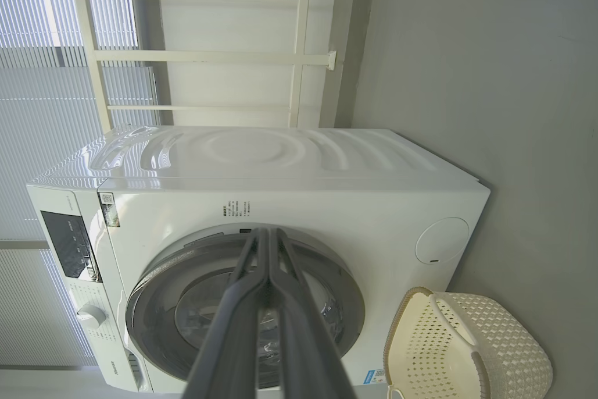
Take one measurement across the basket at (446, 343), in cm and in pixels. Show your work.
True size ≈ 27.0 cm
Opposite edges: (386, 343), (537, 343)
Apparent size = 537 − 386 = 151 px
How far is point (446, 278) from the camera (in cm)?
56.2
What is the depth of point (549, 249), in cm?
39.9
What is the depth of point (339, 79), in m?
1.024
